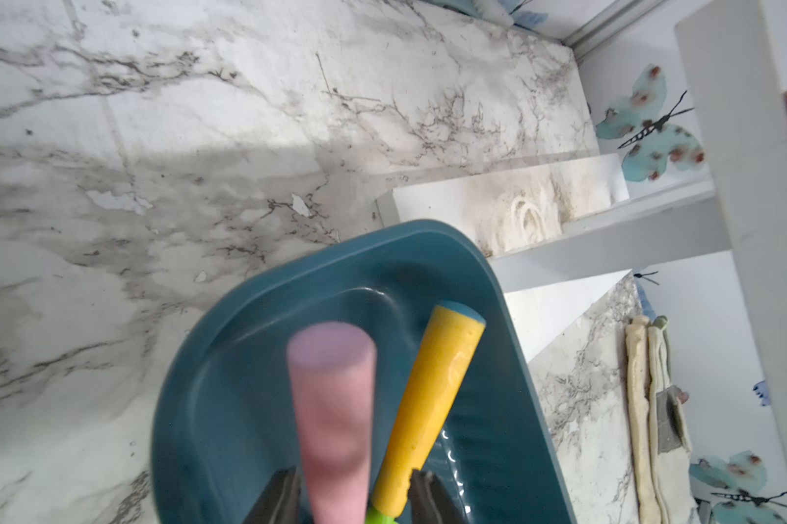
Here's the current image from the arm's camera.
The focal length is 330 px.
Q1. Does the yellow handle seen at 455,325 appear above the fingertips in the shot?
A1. Yep

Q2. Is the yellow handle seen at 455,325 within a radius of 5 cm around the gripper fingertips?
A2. Nope

